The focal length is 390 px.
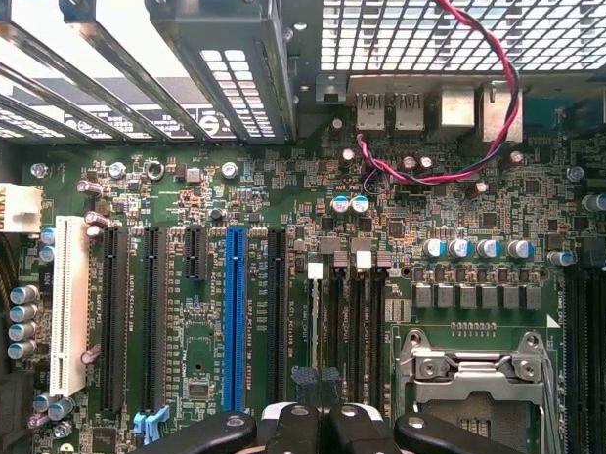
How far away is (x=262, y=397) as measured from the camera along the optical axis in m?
0.188

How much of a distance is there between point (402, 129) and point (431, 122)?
1.3 centimetres

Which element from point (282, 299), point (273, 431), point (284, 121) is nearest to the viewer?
point (273, 431)

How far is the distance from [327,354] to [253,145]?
0.110 meters

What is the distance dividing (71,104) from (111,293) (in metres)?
0.088

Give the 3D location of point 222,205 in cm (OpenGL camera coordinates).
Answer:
(-4.1, 1.1, -19.4)

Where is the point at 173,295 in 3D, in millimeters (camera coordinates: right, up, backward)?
(-65, -35, -193)

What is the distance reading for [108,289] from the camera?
0.184m

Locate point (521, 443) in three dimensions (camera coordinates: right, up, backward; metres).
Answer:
(0.104, -0.103, -0.182)

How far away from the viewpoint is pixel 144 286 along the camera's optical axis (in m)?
0.188

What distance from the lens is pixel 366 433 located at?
0.086 meters

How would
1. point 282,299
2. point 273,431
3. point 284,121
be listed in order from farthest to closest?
point 282,299 → point 284,121 → point 273,431

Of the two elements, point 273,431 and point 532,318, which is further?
point 532,318

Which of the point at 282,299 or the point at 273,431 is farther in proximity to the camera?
the point at 282,299

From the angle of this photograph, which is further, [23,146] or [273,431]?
[23,146]

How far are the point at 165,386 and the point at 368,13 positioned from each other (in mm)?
185

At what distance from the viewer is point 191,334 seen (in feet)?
0.627

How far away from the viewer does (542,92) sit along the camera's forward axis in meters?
0.171

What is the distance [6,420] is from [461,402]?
212mm

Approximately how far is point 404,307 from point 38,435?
0.639ft

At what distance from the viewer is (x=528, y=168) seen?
0.626 ft

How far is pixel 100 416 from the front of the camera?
0.624 ft

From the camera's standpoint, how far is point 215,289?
0.630ft
